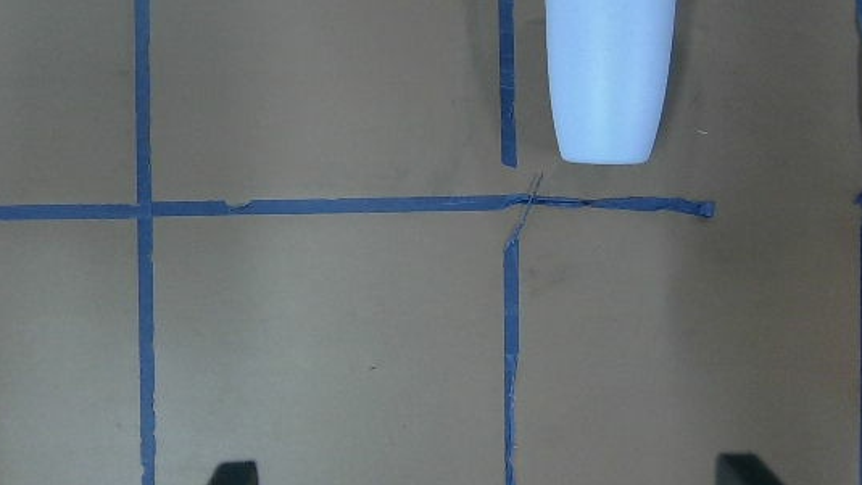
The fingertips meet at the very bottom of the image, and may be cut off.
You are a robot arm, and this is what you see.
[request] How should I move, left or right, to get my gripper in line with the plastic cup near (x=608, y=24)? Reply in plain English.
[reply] The side of the gripper that the plastic cup near (x=608, y=24) is on is the right.
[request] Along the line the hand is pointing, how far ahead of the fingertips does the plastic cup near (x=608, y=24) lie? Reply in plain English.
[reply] Looking down the gripper's axis, the fingertips are behind the plastic cup near (x=608, y=24) by 28.7cm.
